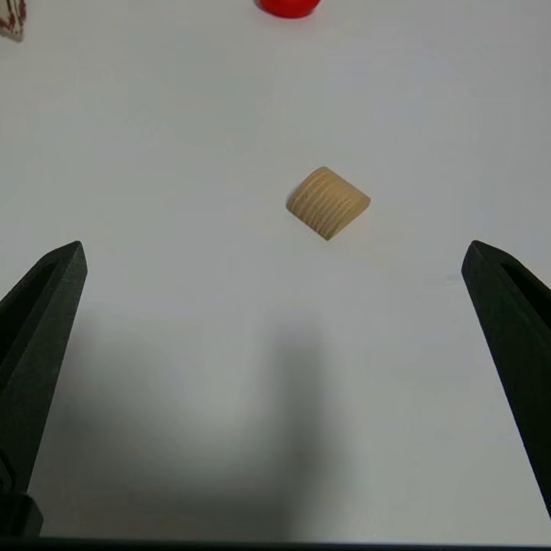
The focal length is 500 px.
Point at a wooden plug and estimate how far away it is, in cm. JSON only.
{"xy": [327, 203], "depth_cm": 25.7}
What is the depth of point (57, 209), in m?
0.250
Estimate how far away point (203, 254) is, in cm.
24.6
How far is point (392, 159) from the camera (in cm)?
30.9
